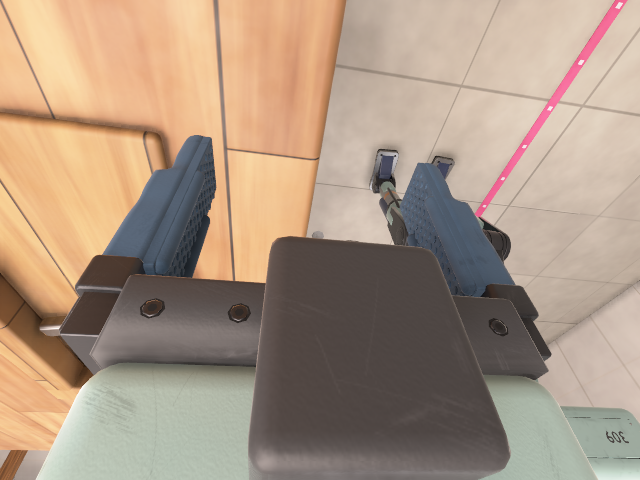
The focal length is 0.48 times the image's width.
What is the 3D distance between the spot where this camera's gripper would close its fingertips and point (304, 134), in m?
0.098

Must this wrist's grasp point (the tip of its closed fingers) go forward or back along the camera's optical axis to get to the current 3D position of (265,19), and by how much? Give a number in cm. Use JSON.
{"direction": "forward", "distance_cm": 3.2}

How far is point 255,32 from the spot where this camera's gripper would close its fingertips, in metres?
0.108

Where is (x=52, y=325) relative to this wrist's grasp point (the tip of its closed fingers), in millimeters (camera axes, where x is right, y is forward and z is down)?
(-319, 226, 135)

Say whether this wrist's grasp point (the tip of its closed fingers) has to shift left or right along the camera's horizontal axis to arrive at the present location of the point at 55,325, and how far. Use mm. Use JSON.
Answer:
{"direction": "left", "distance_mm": 316}

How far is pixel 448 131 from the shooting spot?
1027 mm

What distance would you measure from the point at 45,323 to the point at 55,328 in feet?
0.050

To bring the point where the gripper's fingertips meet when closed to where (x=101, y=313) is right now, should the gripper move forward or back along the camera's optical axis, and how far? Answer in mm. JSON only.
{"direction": "back", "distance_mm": 81}

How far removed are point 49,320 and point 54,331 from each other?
0.59 inches

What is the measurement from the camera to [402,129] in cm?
102.0

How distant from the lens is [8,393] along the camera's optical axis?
1.998ft

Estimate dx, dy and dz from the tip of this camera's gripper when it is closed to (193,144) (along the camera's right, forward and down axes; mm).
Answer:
(-50, -24, -8)

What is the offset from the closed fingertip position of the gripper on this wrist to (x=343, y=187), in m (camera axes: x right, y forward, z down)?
(0.090, 1.025, -0.164)

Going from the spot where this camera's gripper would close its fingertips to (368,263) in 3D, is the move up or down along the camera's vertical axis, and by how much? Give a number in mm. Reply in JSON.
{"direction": "down", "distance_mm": 36}

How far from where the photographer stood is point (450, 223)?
12.0 centimetres

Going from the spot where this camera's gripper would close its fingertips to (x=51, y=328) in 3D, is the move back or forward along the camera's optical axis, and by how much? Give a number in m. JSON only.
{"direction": "forward", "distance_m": 0.226}

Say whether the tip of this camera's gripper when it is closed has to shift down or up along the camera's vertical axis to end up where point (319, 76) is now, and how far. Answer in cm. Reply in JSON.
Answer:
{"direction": "up", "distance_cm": 7.7}

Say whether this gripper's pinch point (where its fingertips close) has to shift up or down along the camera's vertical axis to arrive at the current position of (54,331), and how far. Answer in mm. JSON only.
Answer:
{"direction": "down", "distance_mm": 143}

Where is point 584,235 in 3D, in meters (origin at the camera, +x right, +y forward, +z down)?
(1.154, 1.381, -0.020)

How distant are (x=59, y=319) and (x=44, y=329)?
0.019 meters
